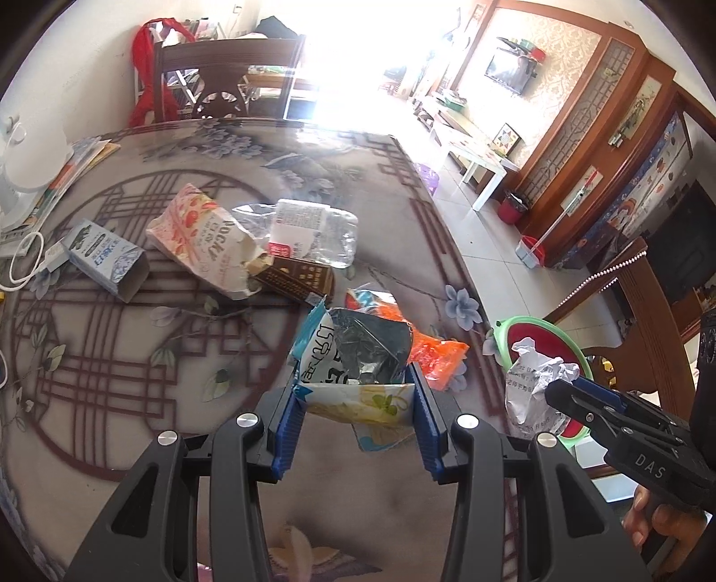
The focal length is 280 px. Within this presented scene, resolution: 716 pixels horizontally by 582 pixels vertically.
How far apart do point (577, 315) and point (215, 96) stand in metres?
2.596

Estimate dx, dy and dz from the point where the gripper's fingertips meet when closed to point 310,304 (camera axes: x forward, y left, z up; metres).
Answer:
(0.129, 0.045, 0.032)

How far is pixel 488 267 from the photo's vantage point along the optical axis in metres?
1.665

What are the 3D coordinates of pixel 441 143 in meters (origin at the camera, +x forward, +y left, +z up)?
(1.673, -0.599, 1.132)

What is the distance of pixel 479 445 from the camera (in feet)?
0.208

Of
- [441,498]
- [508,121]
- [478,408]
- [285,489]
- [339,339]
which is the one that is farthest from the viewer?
[508,121]

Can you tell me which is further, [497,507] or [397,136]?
[397,136]

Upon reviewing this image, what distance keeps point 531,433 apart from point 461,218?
2.005 metres

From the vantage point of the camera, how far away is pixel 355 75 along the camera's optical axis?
361.0 centimetres

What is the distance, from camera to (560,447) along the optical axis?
0.055 m

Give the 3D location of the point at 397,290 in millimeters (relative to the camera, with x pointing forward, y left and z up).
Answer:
(318, -46, 13)

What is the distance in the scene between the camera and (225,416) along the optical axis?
7.66 inches

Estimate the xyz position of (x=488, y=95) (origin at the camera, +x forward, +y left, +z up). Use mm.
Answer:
(2264, -1525, 2410)

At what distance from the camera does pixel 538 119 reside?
5.698 ft

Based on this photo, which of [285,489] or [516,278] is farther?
[516,278]

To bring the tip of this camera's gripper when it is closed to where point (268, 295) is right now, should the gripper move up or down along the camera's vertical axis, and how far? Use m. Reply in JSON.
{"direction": "up", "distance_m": 0.041}

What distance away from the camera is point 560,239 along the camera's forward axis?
1740 millimetres

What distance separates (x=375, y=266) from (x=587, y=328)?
2377mm

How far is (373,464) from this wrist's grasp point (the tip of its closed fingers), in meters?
0.130

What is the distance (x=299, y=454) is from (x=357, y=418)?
0.468ft

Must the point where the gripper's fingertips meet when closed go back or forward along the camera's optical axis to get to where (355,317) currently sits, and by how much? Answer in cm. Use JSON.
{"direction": "back", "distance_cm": 2.1}

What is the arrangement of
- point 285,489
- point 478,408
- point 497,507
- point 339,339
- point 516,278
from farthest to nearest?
point 516,278 → point 478,408 → point 285,489 → point 339,339 → point 497,507

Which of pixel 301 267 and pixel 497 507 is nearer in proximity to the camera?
pixel 497 507

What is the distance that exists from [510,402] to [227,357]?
9.24 inches

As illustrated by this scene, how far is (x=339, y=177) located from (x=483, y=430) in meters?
0.429

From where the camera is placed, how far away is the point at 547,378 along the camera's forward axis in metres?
0.150

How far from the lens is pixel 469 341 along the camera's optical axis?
1.003 feet
